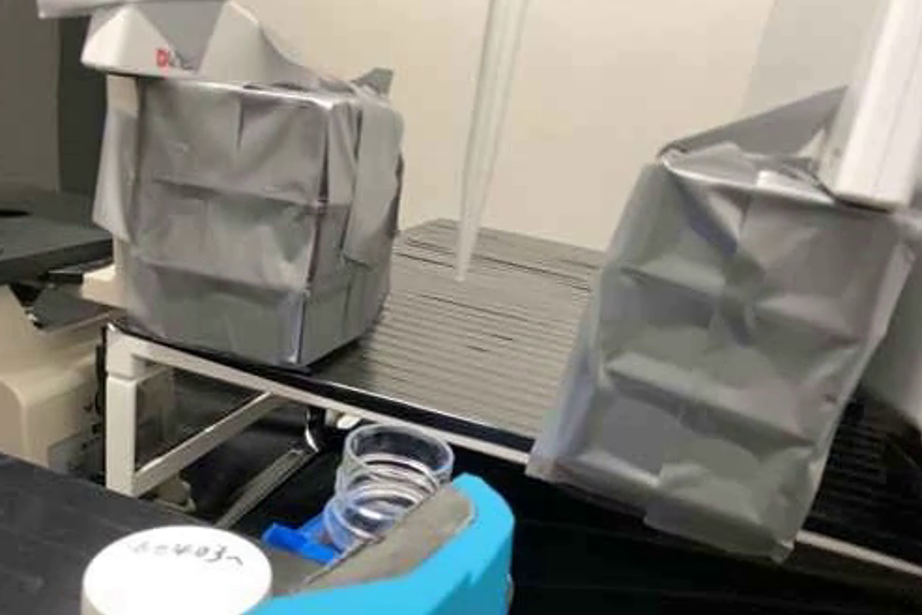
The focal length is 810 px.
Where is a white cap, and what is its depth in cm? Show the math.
Location: (163, 587)
Edges: (83, 596), (264, 596)
Span in pixels = 264 - 83 = 181 px
Actual span ≈ 3.5 cm
Depth = focal length · actual span / span in pixels = 810 · 3.5 / 181 = 15.7 cm
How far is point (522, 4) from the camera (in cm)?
26.6
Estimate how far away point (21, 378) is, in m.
0.396
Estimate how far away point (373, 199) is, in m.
0.369
